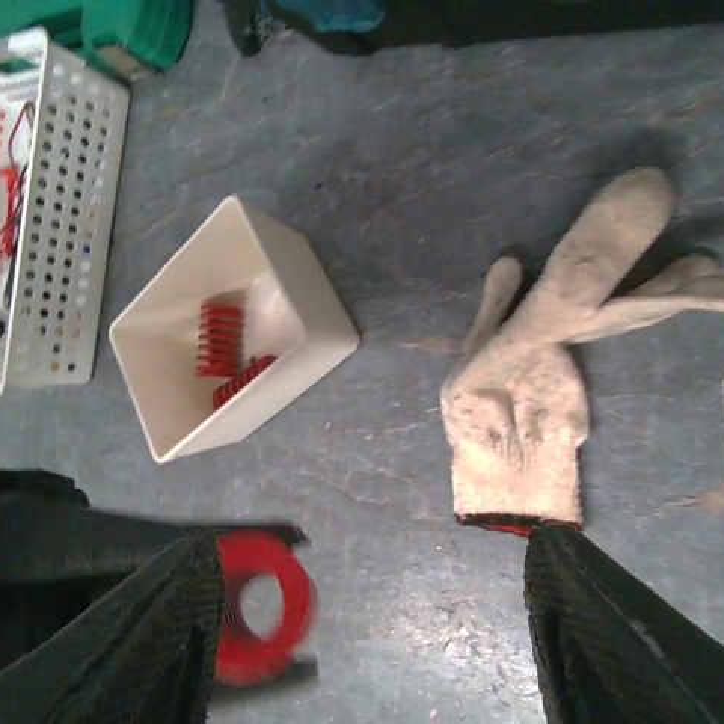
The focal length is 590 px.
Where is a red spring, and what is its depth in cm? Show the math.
Pixel: (222, 320)
Edge pixels: (217, 375), (223, 305)
Size in pixels = √((223 − 217)² + (375 − 305)²) = 70 px
Actual size ≈ 5.0 cm
Depth = focal length × actual size ÷ size in pixels = 590 × 5.0 ÷ 70 = 42.1 cm
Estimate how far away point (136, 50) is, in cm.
46.0
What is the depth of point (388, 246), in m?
0.370
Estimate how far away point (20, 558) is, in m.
0.150
